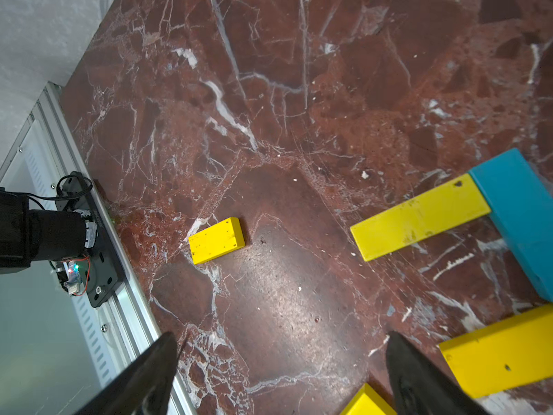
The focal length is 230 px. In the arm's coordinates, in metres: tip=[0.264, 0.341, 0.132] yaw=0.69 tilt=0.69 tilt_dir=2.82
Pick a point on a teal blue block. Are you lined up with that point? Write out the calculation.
Teal blue block: at (537, 230)
Spot straight below the gripper: (336, 285)
Error right in the picture ≈ 0.129 m
Error up in the picture ≈ 0.046 m
Picture right, in the arm's axes = (cos(yaw), sin(yaw)) = (cos(0.69), sin(0.69)) = (0.771, 0.637)
Picture up, in the arm's axes = (-sin(yaw), cos(yaw)) = (-0.637, 0.771)
Move = error right × picture right + error up × picture up = 0.129 × (0.771, 0.637) + 0.046 × (-0.637, 0.771) = (0.070, 0.118) m
New position = tip + move = (0.264, 0.341) + (0.070, 0.118) = (0.334, 0.459) m
Distance to move = √(0.070² + 0.118²) = 0.137 m
Lined up (within 0.02 m)? 0.137 ≥ 0.02, so no
